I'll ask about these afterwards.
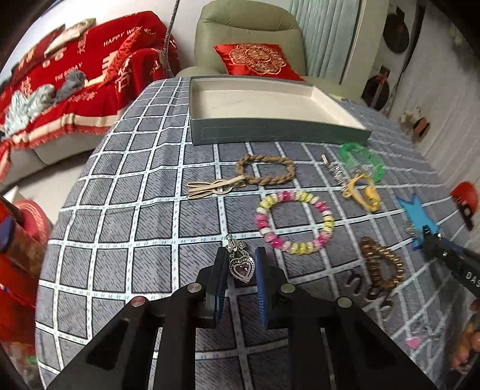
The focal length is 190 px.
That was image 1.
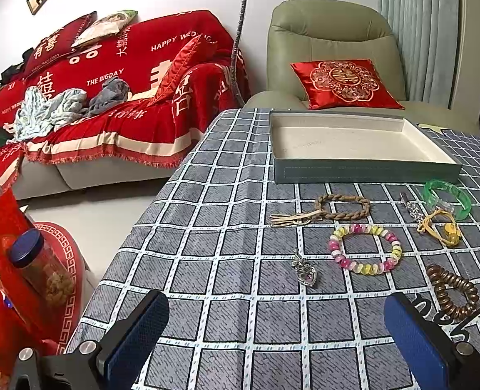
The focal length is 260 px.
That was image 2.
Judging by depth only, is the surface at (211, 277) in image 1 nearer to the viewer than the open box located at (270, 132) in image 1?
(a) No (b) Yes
b
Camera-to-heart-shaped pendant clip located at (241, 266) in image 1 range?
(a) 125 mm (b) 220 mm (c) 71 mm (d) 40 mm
a
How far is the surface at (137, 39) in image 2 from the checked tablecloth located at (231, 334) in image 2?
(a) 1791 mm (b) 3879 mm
a
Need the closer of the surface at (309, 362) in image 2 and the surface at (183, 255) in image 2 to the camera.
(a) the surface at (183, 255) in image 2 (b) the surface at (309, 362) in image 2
b
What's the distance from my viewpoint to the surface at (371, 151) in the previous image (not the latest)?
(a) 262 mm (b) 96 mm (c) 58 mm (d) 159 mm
a
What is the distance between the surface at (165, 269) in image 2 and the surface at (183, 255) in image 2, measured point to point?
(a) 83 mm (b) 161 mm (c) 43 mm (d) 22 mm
d
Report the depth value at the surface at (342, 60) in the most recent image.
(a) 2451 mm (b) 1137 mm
b
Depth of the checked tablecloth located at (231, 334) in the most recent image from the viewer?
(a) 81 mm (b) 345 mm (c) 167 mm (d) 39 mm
c
